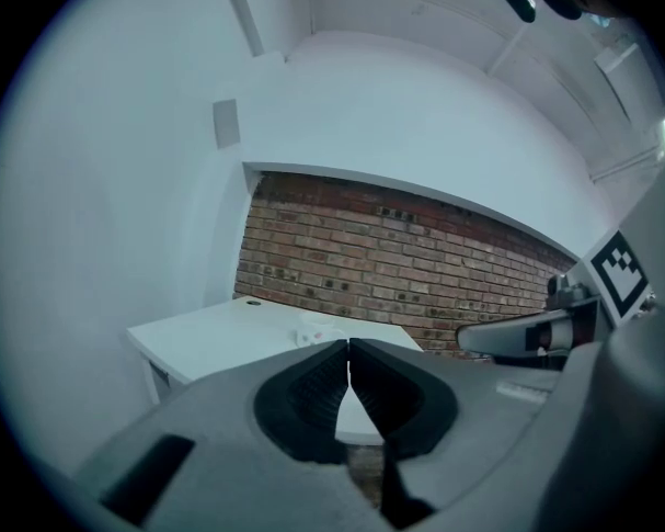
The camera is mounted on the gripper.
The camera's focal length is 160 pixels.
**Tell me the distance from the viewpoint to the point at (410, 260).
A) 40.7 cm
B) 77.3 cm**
B) 77.3 cm

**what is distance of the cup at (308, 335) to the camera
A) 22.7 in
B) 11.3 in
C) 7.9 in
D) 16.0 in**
D) 16.0 in

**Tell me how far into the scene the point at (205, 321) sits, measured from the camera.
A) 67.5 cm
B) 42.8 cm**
B) 42.8 cm

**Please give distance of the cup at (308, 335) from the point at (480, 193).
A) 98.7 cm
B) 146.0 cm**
A) 98.7 cm

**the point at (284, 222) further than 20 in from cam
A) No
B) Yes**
B) Yes

